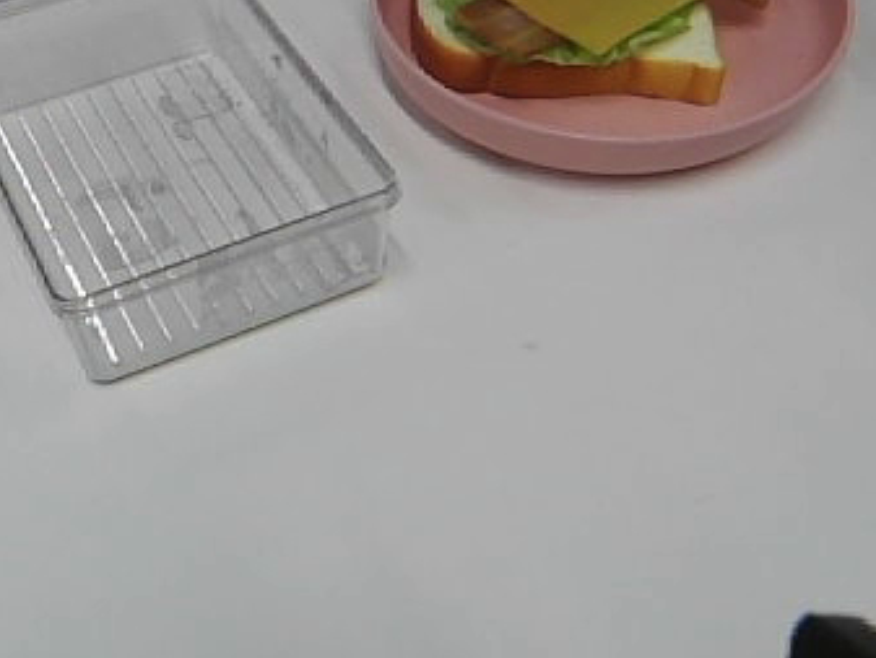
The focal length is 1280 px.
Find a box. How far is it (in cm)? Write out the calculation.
Position in the image: (196, 196)
Edge pixels: (14, 217), (312, 76)
Span in the image = √((312 − 14)² + (217 − 76)²) = 330 px
Actual span ≈ 13.6 cm
Distance = focal length × actual span ÷ span in the image = 1280 × 13.6 ÷ 330 = 52.8 cm
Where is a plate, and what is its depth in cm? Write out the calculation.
Position in the image: (783, 48)
Edge pixels: (375, 19), (853, 19)
Span in the image = 853 − 375 = 478 px
Actual span ≈ 20.5 cm
Distance = focal length × actual span ÷ span in the image = 1280 × 20.5 ÷ 478 = 54.9 cm
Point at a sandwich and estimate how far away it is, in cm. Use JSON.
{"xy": [536, 3], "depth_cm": 55.2}
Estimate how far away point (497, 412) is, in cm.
45.7
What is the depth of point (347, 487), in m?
0.438
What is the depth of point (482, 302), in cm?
49.2
